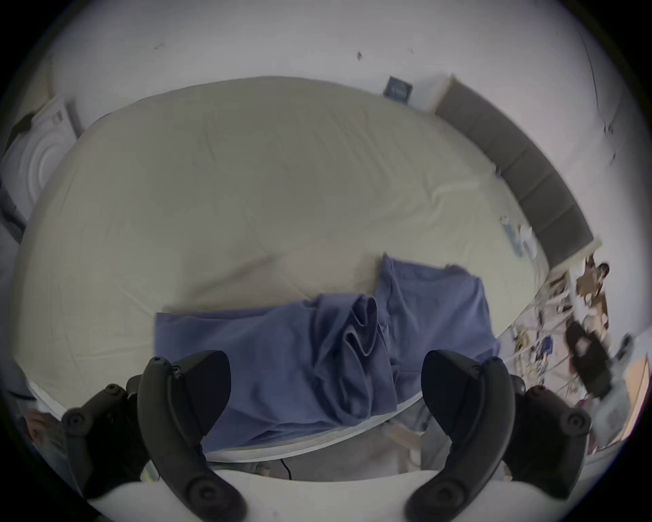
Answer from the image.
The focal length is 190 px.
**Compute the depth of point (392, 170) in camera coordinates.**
44.2 cm

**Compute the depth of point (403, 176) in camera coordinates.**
44.8 cm

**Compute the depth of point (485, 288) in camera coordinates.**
36.8 cm

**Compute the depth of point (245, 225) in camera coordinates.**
25.6 cm

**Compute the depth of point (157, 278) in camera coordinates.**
18.6 cm

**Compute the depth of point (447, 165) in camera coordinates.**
61.7 cm

